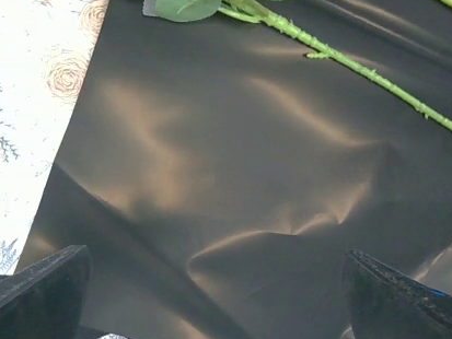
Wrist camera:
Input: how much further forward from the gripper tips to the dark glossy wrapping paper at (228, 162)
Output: 12.8 centimeters
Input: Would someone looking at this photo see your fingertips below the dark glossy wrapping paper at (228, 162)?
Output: yes
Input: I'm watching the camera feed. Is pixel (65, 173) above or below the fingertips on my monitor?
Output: above
